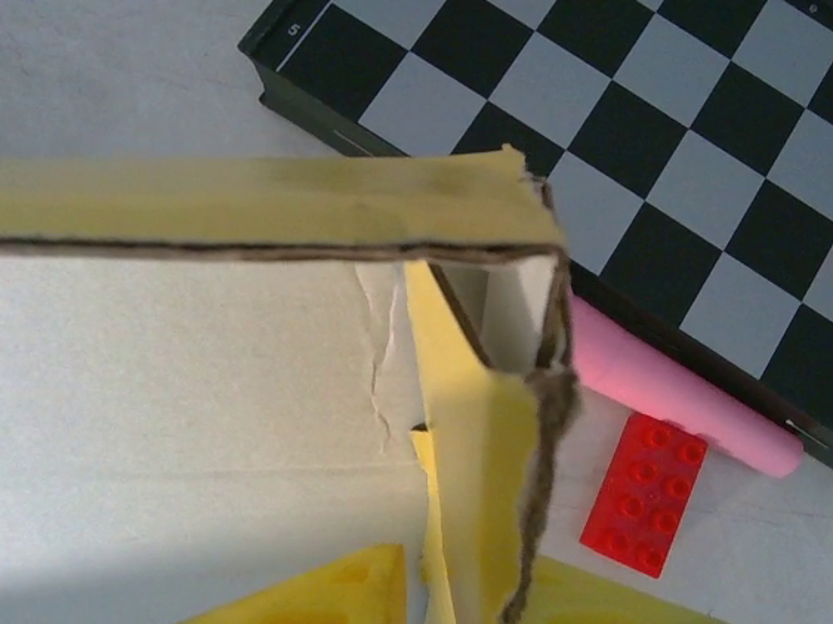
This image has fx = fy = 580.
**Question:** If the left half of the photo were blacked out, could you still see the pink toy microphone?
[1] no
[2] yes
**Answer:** [2] yes

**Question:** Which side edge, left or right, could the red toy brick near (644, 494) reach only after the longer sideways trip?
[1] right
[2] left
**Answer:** [2] left

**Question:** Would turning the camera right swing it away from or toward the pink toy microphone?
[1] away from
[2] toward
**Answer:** [2] toward

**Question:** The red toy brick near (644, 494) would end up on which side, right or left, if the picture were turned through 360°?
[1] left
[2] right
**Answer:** [2] right

